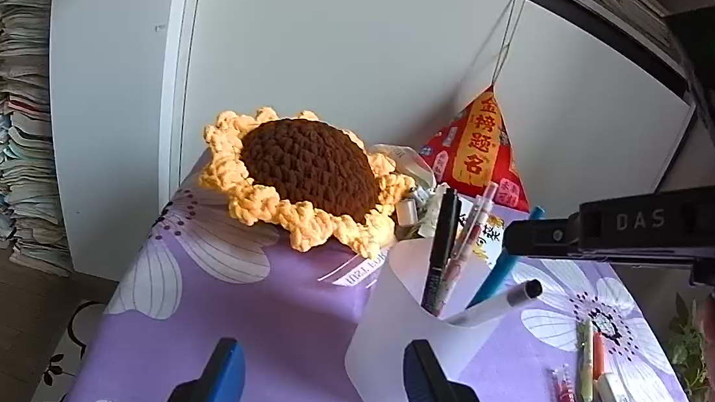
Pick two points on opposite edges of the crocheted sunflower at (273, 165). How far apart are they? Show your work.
Real size: about 19.7 cm
Endpoints: (204, 130), (393, 226)
Size in the image = sqrt((393 - 204)^2 + (226 - 130)^2) = 212 px
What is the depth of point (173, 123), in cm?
64.9
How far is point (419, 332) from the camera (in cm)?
19.4
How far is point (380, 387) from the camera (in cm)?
22.8
